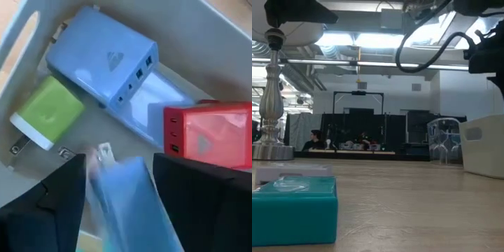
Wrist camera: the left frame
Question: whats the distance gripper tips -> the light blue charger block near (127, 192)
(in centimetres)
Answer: The light blue charger block near (127, 192) is located 1.7 centimetres from the end effector's fingertips.

